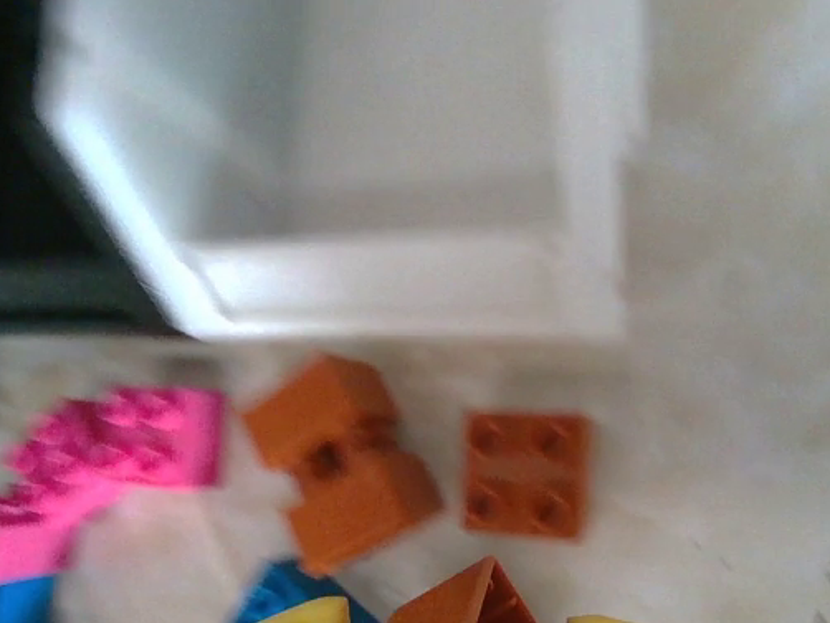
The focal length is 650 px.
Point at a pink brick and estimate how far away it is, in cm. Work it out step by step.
Pixel: (161, 433)
Edges: (159, 484), (161, 389)
Span in pixels = √((161 − 159)² + (484 − 389)²) = 95 px
True span ≈ 2.9 cm
Depth = focal length × true span / span in pixels = 650 × 2.9 / 95 = 19.8 cm
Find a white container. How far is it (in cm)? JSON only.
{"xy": [319, 164], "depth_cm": 20.8}
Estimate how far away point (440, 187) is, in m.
0.19
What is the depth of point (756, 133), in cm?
16.9
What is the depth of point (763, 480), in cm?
16.2
